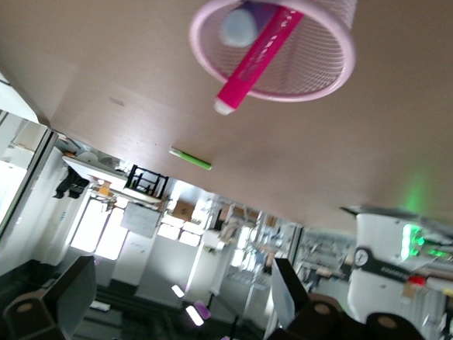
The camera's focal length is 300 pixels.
Operator: What is the remaining forward travel for the fingers to reach the magenta pen seen at x=263, y=53? Answer in a sentence.
Robot: The gripper's remaining advance to be level with the magenta pen seen at x=263, y=53 is 2.7cm.
Operator: Which ways, and how much each, should the gripper shift so its fingertips land on the dark purple-blue pen seen at x=240, y=26? Answer in a sentence.
Robot: Getting the fingertips onto the dark purple-blue pen seen at x=240, y=26 requires moving 2.9cm to the right, 12.8cm up and 0.9cm forward.
Operator: For a straight-on approach to the magenta pen seen at x=263, y=53, what lateral and vertical repositioning does the gripper need first? Answer in a sentence.
Robot: For the TCP to aim directly at the magenta pen seen at x=263, y=53, the required in-plane correction is 4.5cm to the right and 11.7cm up.
